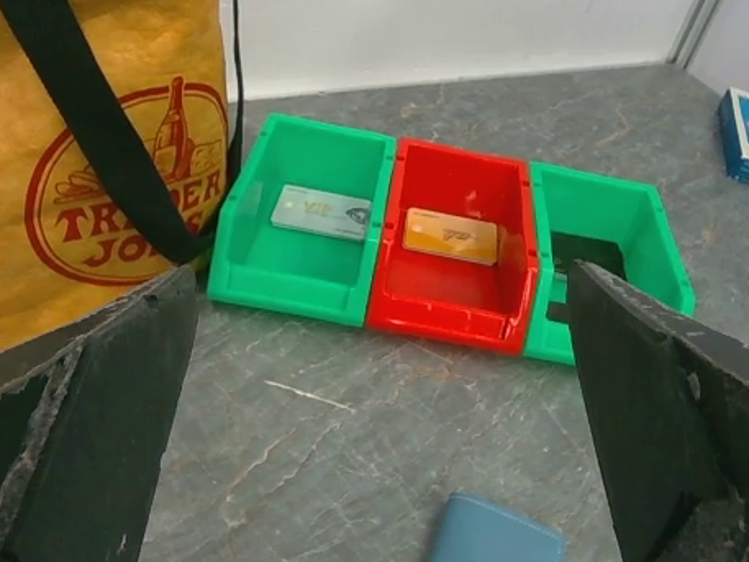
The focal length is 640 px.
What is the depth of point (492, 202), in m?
0.607
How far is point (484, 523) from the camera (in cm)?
39.0
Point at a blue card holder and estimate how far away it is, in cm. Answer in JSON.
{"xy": [489, 548], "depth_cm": 38.0}
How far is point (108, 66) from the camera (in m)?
0.357
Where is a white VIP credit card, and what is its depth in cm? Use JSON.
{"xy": [330, 213], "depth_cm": 59.7}
